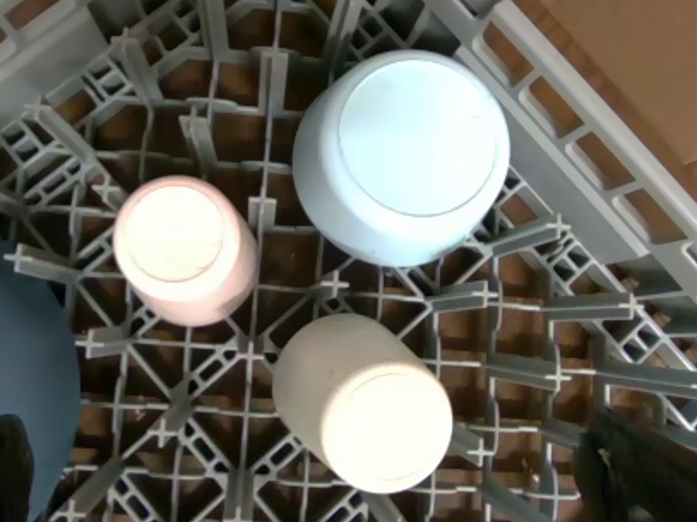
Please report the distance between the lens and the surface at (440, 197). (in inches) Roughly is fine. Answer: 11in
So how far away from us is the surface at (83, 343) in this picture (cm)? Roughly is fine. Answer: 29cm
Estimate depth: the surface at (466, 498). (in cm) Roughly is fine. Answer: 35cm
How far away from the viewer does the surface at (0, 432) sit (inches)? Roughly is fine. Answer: 3in
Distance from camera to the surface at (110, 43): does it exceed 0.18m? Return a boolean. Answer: True
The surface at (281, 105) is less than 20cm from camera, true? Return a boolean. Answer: False
